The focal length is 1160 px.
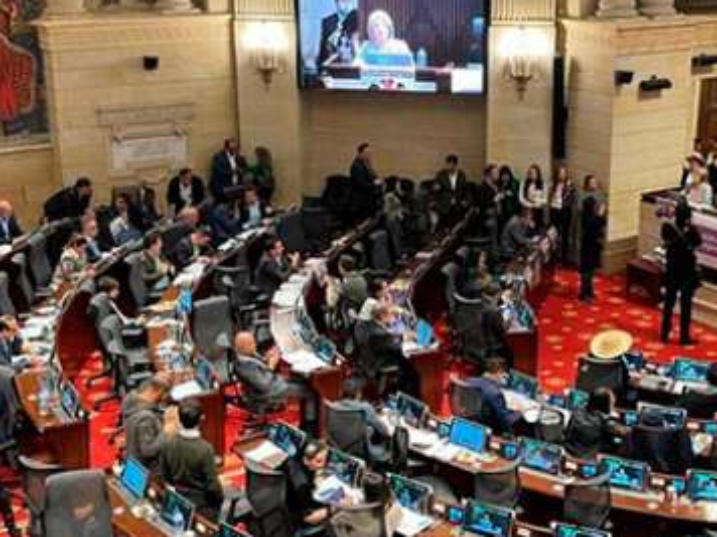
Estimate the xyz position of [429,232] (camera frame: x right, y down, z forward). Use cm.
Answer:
(105, -53, 1694)

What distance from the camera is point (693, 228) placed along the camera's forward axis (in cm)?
1466

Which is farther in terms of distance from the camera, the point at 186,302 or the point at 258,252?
the point at 258,252

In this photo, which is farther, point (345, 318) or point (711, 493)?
point (345, 318)

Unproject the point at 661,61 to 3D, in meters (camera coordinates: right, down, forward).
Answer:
(4.69, -3.21, 17.65)

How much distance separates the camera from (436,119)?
19045 mm

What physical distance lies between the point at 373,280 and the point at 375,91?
5.05 m

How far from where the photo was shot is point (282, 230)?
16.6m

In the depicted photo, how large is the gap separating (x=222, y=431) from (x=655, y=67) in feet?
31.8

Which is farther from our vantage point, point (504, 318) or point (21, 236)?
point (21, 236)

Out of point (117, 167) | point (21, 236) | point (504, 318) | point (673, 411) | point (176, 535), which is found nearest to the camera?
point (176, 535)

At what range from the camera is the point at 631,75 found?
1715 cm

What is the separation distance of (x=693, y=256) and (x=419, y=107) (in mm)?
6158

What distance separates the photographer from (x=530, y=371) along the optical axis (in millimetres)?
13378

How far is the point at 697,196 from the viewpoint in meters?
16.0

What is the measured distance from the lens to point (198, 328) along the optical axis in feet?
41.3

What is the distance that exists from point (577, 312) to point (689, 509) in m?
7.24

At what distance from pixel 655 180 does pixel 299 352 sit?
8.50 meters

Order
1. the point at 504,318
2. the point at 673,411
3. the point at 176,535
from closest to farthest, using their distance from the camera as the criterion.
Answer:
the point at 176,535
the point at 673,411
the point at 504,318

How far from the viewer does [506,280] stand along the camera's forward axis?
14114 mm

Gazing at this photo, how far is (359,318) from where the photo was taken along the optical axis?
40.0ft

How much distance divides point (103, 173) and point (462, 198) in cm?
576

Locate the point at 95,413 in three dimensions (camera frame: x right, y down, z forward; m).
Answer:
(-2.80, 1.54, 12.69)
